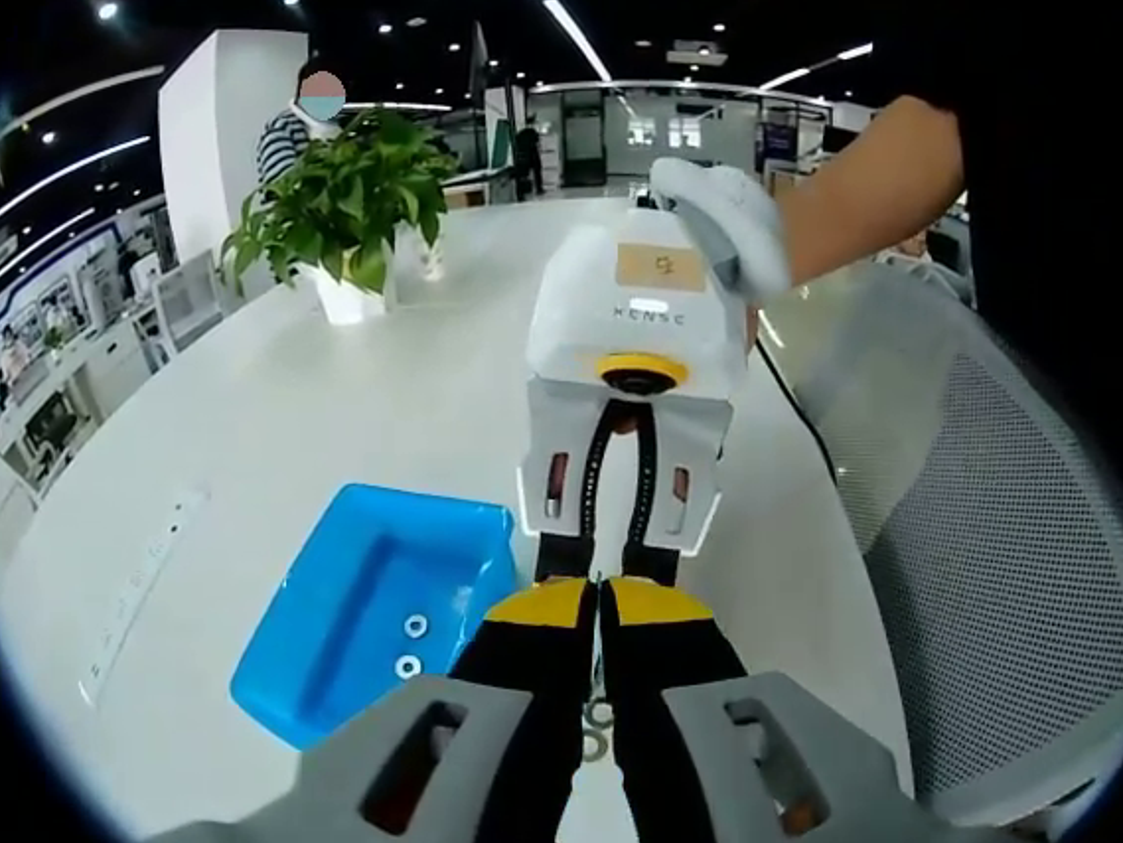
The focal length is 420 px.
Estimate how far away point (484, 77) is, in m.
1.406
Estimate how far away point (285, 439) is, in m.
0.356
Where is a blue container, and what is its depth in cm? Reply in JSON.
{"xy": [391, 555], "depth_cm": 24.6}
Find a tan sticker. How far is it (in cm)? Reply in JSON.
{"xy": [646, 265], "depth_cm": 11.1}
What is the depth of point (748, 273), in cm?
11.9
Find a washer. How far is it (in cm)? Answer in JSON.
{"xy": [409, 666], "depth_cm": 17.9}
